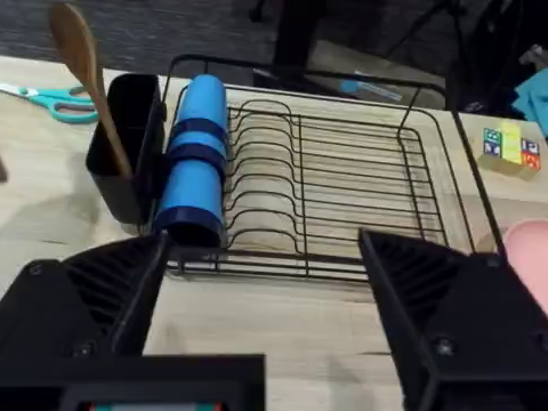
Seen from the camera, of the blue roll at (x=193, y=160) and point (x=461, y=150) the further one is point (x=461, y=150).
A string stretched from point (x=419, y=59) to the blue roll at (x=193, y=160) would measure 2.29 m.
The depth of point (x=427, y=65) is 2.41 m.
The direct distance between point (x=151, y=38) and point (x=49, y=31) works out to 0.48 m.
